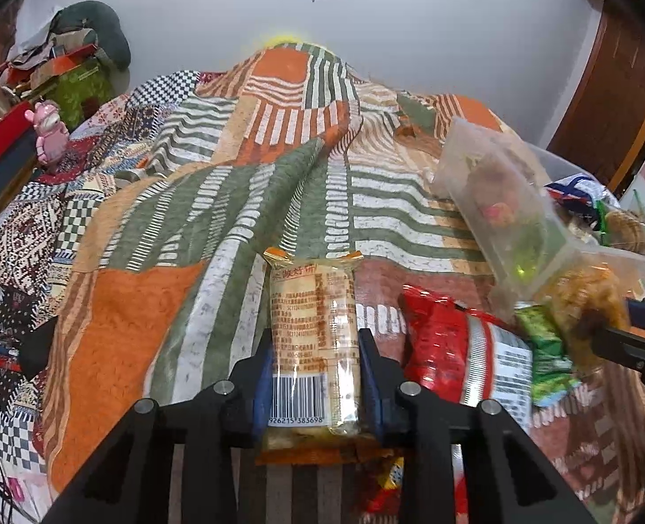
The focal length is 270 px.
Input: Given 0.2 m, is the biscuit pack near x=314, y=336 nearer the camera than that? Format: JSON
Output: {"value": true}
Input: Is it pixel x=532, y=201 or pixel x=119, y=279 that's farther from the camera? Format: JSON
Output: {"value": "pixel x=119, y=279"}
Input: How far away from the viewer does pixel x=94, y=220 sit? Give it in metres. Round it. Format: JSON
Output: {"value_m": 0.20}
